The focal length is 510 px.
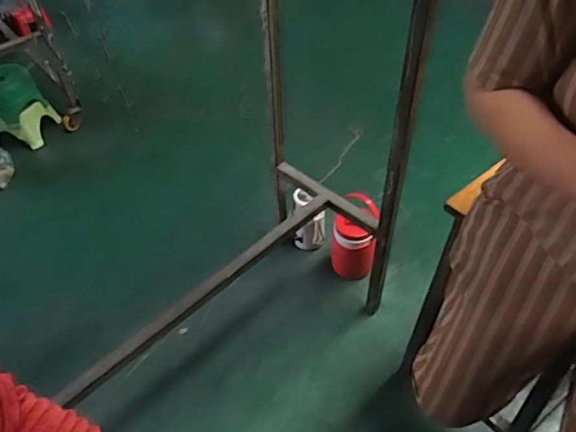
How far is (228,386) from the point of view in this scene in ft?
4.28

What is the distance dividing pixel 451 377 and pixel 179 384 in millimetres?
774

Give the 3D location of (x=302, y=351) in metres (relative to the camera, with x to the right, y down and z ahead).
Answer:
(0.040, 0.378, 1.401)

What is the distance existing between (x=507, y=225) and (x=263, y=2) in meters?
0.70

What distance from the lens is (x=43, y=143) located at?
6.128 feet

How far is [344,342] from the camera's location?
1427 mm

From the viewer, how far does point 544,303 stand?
670 mm

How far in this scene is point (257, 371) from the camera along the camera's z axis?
1336 mm

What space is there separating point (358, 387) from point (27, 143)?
1427 mm

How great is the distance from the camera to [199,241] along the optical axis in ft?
6.66

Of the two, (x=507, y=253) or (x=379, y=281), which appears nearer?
(x=507, y=253)

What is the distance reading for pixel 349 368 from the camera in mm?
1351

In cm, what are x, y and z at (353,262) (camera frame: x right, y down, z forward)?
(19.1, 13.7, 149.1)

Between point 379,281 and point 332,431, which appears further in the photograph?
point 379,281

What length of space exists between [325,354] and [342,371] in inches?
2.83

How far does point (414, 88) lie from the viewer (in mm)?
933

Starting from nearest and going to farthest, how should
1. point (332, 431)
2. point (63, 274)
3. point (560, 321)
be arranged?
point (560, 321)
point (332, 431)
point (63, 274)

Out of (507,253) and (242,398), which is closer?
(507,253)

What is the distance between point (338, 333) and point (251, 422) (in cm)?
35.8

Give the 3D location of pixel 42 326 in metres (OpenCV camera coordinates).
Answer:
(-0.894, 0.405, 1.800)

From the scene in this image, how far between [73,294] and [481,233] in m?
1.58

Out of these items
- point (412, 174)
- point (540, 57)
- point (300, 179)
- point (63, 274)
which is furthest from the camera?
point (412, 174)

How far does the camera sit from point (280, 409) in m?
1.26
